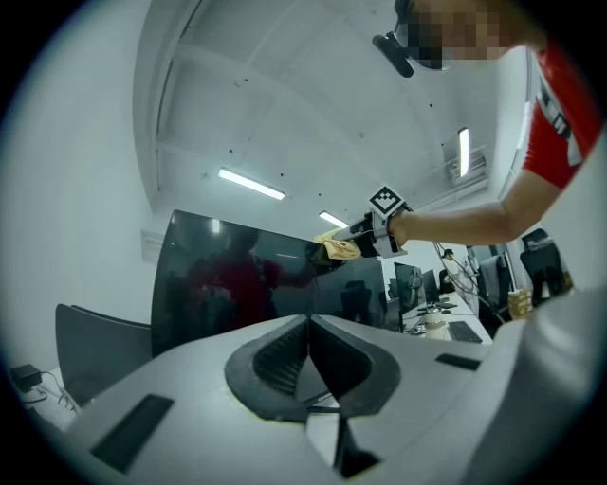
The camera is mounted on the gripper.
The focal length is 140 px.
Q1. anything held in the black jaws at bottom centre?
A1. No, the jaws at bottom centre look empty.

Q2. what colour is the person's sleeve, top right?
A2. Red, with some white and black

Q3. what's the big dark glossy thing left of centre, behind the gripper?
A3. It's a large monitor with its screen off.

Q4. Please report the distance between the lens and the spot at (390, 328).
A4. 1.5 ft

Q5. The cloth near (339, 249) is how far from the camera?
A5. 1.1 ft

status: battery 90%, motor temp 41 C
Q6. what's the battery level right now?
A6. The battery is at 90%.

